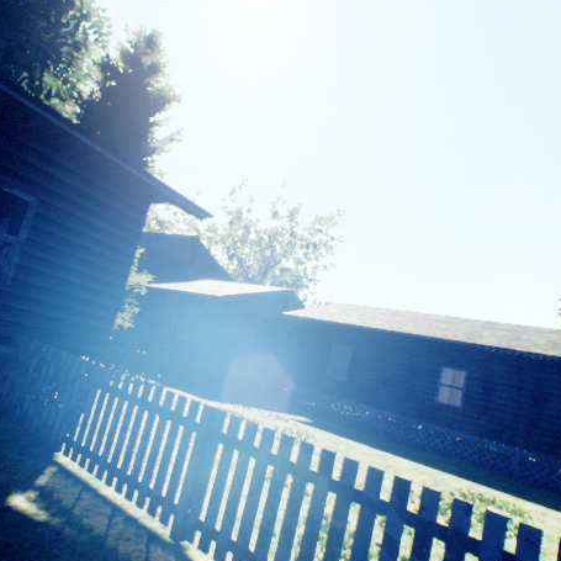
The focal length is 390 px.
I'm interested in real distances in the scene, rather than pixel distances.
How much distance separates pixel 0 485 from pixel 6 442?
4.69 ft

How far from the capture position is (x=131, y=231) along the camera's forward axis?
8.01m

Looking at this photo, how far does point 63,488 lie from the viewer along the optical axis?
4.01 m

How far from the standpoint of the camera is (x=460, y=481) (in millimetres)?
11008

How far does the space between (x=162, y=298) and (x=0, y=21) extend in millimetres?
15052

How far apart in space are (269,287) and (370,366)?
9141 mm

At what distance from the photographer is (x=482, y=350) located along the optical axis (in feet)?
53.3

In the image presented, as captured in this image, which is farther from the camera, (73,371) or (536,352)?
(536,352)

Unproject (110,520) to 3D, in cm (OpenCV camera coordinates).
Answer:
(-166, 234, 361)

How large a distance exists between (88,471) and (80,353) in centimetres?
329

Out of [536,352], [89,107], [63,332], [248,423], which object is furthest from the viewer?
[89,107]

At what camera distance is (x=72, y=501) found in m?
3.79

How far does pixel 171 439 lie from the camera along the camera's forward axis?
3954 mm

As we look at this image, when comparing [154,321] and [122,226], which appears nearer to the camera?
[122,226]

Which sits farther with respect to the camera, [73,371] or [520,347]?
[520,347]

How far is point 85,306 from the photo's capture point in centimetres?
728

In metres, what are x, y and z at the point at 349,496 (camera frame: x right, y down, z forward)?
(0.51, 1.63, 2.91)

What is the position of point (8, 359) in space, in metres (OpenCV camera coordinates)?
(-4.59, 1.34, 6.30)

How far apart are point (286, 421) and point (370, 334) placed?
676 cm

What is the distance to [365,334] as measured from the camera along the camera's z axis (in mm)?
18964

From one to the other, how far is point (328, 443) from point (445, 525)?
9654 mm

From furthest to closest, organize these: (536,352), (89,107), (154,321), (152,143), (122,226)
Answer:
(154,321)
(152,143)
(89,107)
(536,352)
(122,226)

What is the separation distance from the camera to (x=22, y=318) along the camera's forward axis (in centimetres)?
637
